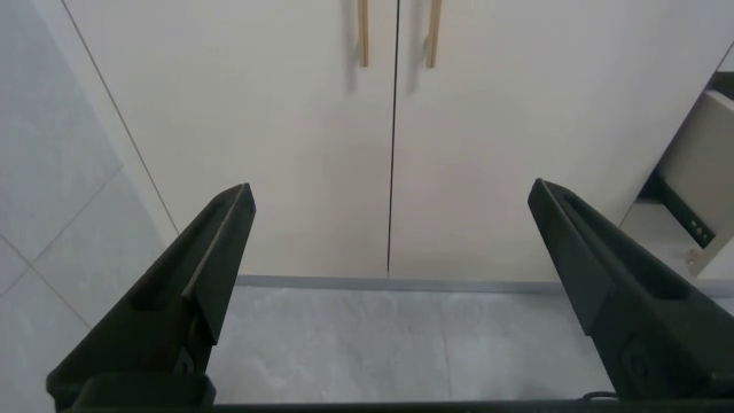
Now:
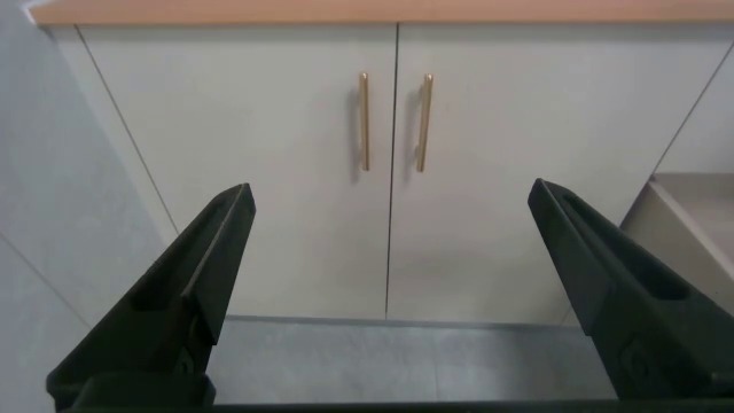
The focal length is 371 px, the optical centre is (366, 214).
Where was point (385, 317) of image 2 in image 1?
[387, 276]
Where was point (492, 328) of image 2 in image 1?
[506, 292]
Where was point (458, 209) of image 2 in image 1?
[473, 130]
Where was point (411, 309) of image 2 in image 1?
[416, 265]
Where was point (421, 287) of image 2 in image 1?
[428, 236]
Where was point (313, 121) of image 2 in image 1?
[300, 4]
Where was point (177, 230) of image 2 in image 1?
[144, 162]
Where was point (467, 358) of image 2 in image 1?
[479, 325]
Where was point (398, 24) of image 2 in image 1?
out of view
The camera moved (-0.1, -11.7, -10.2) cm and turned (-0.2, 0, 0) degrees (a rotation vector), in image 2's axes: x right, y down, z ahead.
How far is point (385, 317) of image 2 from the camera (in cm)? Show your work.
Match in image 1: (387, 276)
Lens distortion: small
Without the rotation = (387, 276) rotated by (0.2, 0, 0) degrees = (387, 275)
Disparity in y = 275 − 317 = -42 px
Pixels from centre = 275 − 214 = 61 px
Depth = (focal length × move down − pixels from centre × move ahead) / disparity = (371 × (-11.7) − 61 × (-10.2)) / (-42) = (-4340.7 − (-622.2)) / (-42) = -3718.5 / (-42) = 88.5 cm
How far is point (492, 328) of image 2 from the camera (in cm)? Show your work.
Match in image 1: (506, 292)
Lens distortion: small
Without the rotation = (506, 292) rotated by (0.2, 0, 0) degrees = (506, 291)
Disparity in y = 291 − 328 = -37 px
Pixels from centre = 291 − 214 = 77 px
Depth = (focal length × move down − pixels from centre × move ahead) / disparity = (371 × (-11.7) − 77 × (-10.2)) / (-37) = (-4340.7 − (-785.4)) / (-37) = -3555.3 / (-37) = 96.1 cm
